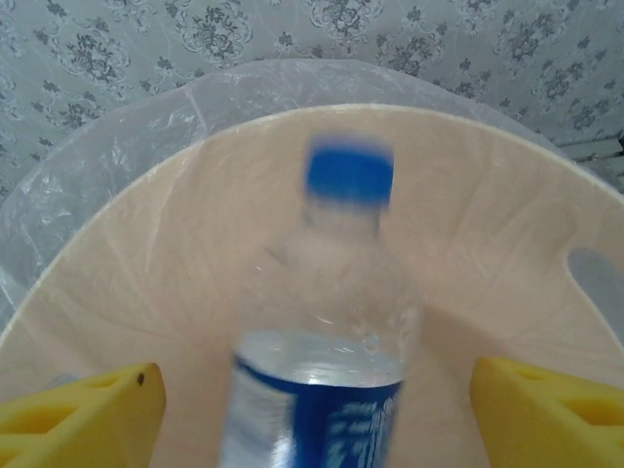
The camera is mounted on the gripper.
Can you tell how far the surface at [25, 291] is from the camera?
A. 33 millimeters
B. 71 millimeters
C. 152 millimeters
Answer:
C.
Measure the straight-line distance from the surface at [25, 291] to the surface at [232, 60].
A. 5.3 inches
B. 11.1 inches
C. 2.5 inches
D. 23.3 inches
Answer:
B.
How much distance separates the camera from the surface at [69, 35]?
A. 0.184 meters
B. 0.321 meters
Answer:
B.
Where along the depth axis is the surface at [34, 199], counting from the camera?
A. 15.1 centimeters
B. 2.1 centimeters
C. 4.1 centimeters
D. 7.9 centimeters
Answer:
A.
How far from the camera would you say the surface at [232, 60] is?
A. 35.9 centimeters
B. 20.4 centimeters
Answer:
A.
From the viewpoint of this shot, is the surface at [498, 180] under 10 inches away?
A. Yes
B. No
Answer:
A.
